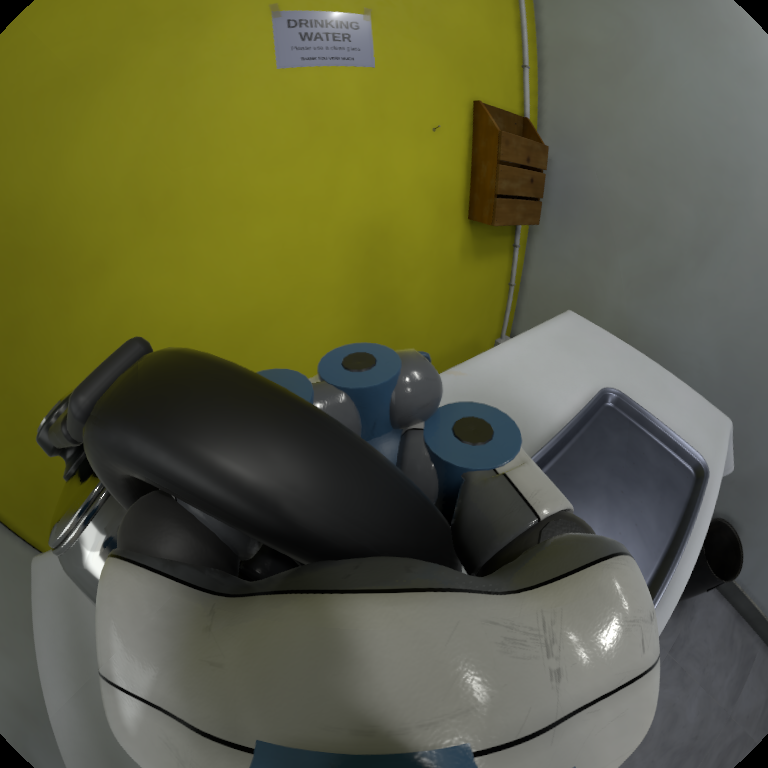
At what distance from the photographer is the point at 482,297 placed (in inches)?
41.96

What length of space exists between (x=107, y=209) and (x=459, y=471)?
0.677 m

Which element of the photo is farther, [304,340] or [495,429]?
[304,340]

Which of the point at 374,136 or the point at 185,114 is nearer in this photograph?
the point at 185,114

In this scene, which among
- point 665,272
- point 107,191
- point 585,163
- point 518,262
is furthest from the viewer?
point 518,262

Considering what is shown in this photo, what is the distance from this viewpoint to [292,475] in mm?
41

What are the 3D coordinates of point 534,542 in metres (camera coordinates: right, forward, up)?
(0.029, 0.049, -0.030)

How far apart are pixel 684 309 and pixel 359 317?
3.231 ft

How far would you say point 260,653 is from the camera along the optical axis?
0.073 ft

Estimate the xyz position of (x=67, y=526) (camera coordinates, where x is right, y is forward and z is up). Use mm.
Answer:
(-95, 52, -43)

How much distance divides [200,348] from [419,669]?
28.88 inches

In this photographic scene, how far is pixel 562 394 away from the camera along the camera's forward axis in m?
0.435

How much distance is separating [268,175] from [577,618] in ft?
2.270

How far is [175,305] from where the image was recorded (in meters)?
0.533

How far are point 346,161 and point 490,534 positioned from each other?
0.726 m

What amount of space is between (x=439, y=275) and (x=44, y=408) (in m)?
1.136

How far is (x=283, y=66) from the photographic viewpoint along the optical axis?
0.356 metres

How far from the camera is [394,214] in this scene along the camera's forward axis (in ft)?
2.296

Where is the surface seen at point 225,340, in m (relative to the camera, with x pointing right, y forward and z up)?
(-0.360, 0.644, 0.099)

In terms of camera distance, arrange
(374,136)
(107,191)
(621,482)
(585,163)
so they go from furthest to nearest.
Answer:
(585,163), (374,136), (107,191), (621,482)

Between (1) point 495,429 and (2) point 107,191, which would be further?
(2) point 107,191

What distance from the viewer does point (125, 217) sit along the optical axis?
0.377 meters

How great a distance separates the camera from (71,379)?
0.443 metres
